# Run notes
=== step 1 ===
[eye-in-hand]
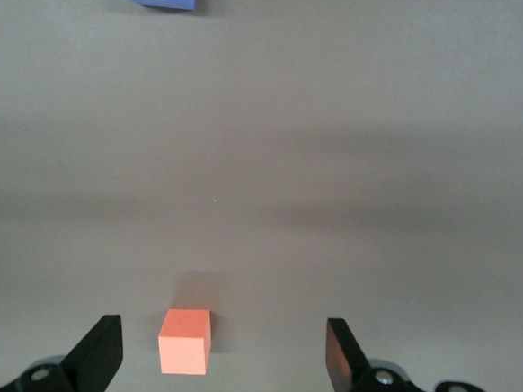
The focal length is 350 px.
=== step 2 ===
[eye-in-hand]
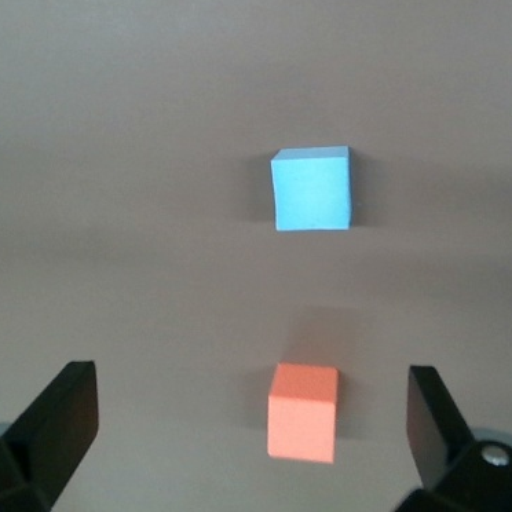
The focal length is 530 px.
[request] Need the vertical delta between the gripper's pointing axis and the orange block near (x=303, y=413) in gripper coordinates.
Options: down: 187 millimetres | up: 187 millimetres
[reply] down: 187 millimetres
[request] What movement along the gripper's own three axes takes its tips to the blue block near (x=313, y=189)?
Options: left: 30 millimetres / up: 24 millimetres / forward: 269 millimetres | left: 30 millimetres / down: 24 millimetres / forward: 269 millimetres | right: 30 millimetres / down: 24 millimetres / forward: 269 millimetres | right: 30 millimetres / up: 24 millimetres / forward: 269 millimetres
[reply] right: 30 millimetres / up: 24 millimetres / forward: 269 millimetres
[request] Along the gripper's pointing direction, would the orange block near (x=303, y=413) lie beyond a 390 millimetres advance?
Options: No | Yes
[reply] No
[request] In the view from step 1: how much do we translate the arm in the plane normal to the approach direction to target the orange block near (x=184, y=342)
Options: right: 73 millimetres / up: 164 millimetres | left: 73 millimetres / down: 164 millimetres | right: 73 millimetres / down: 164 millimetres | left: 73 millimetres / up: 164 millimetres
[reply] left: 73 millimetres / down: 164 millimetres
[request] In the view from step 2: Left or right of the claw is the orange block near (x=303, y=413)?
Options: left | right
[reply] right
